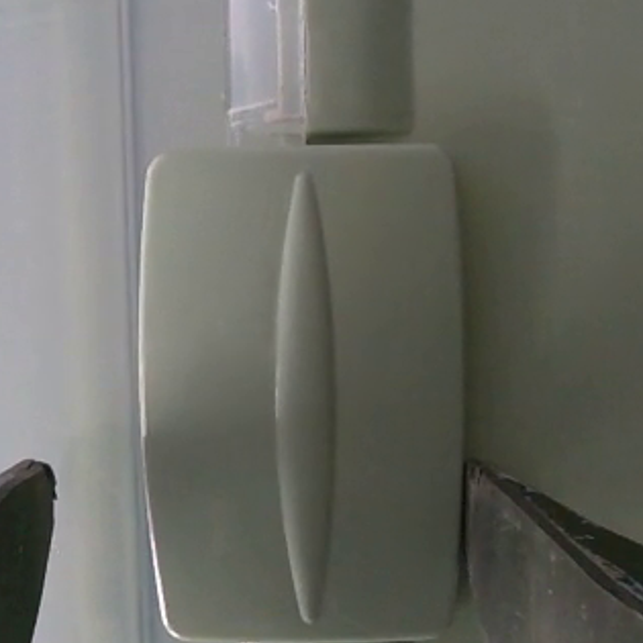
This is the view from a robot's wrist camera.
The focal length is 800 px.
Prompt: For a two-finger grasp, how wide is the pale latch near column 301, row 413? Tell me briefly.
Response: Somewhere near 5.6 cm.

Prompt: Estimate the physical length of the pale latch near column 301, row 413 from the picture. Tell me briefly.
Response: Around 8.6 cm, longest side.

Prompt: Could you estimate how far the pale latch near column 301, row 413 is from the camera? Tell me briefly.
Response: Estimated at 13.7 cm.

